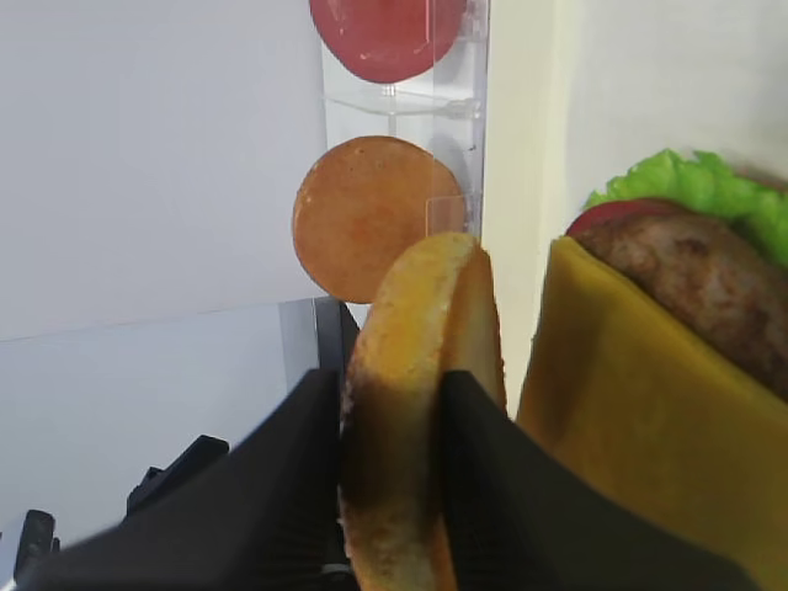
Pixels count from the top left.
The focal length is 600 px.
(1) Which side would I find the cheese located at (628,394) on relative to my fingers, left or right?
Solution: right
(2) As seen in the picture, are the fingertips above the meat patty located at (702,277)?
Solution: no
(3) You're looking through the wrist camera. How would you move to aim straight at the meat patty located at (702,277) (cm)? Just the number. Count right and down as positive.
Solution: +6.5, -2.1
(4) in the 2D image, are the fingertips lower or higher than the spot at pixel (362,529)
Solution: higher
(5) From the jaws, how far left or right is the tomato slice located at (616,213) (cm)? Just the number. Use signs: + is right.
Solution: +6.0
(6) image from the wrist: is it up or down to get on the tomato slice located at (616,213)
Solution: up
